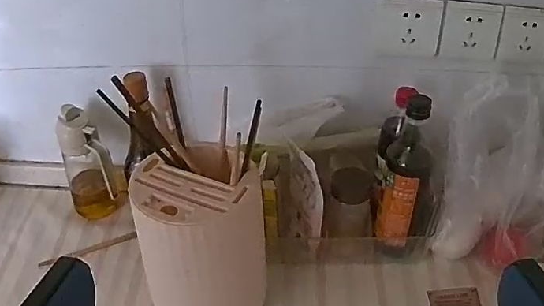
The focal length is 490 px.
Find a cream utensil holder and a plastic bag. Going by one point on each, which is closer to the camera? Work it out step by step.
Cream utensil holder: at (206, 236), depth: about 49.4 cm
Plastic bag: at (508, 171), depth: about 61.6 cm
Compare the depths: 49.4 < 61.6
Closer to the camera: cream utensil holder
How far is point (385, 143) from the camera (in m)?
0.700
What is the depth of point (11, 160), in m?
0.795
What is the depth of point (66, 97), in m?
0.721
